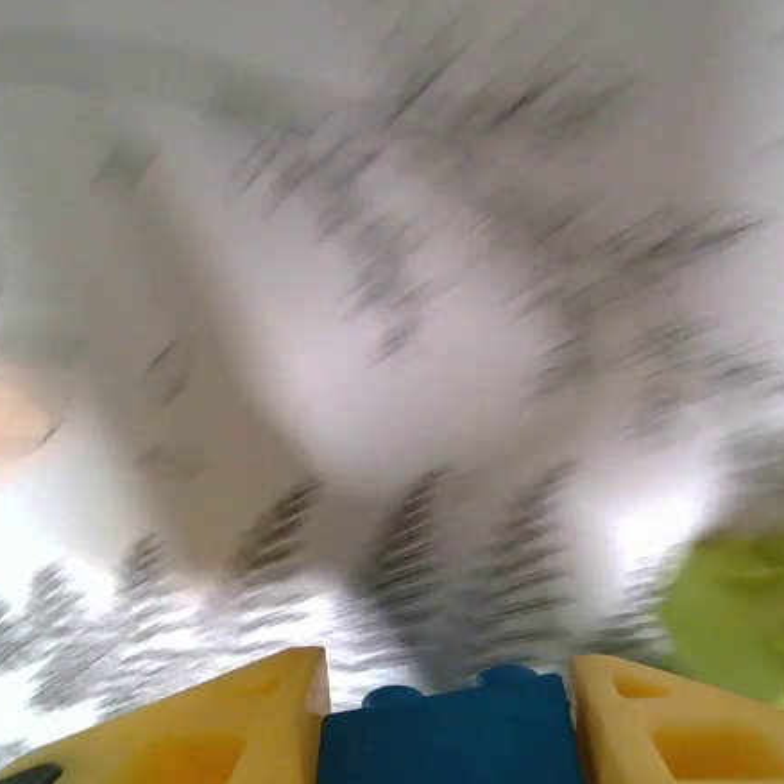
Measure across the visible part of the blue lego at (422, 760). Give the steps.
True span ≈ 3.0 cm
Edge pixels: (319, 760), (580, 760)
Span in the image = 580 - 319 = 261 px
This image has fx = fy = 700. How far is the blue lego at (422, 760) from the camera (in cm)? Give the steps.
Depth = focal length × true span / span in the image = 700 × 3.0 / 261 = 8.0 cm
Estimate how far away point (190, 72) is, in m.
0.06
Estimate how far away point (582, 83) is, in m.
0.07
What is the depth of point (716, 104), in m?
0.08
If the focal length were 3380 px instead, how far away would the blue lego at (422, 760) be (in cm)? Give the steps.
Depth = focal length × true span / span in the image = 3380 × 3.0 / 261 = 38.9 cm
